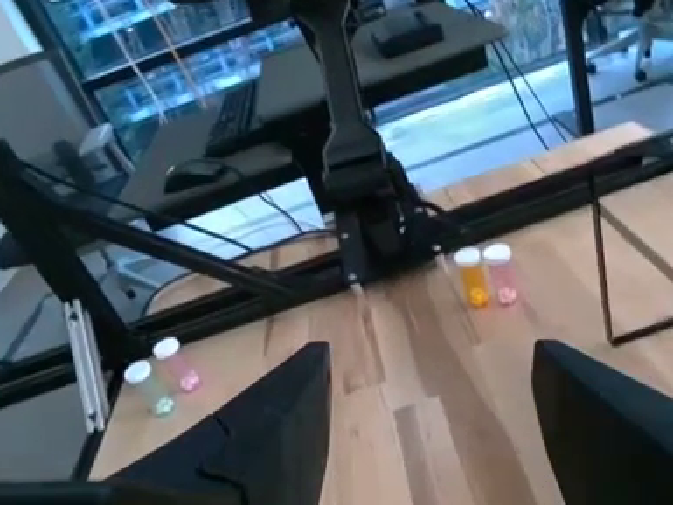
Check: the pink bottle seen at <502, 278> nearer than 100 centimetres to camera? Yes
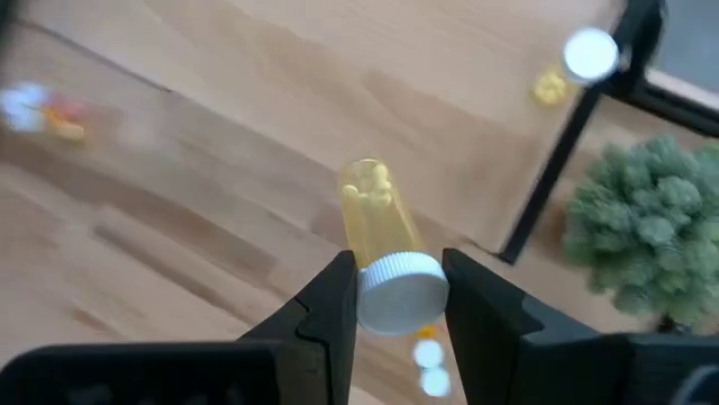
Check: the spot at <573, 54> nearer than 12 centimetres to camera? No
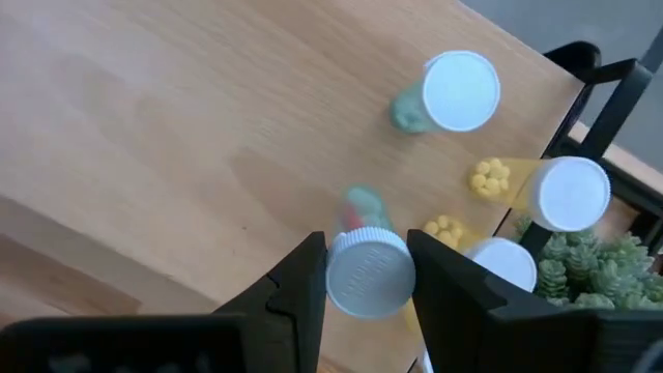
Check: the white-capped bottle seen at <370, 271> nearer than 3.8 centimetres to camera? No
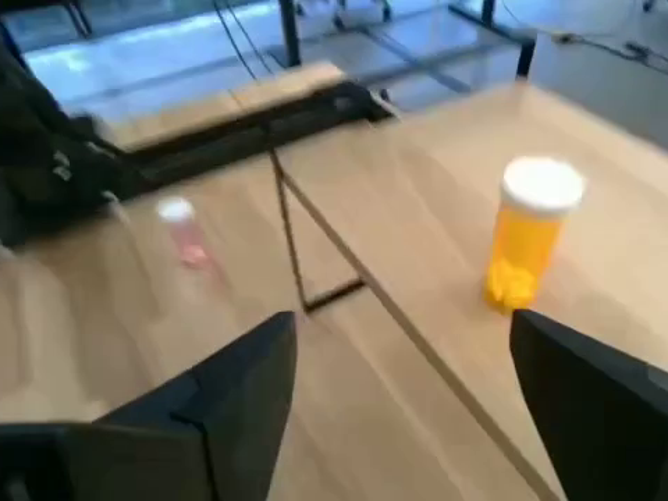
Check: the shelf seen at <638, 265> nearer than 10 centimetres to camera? No
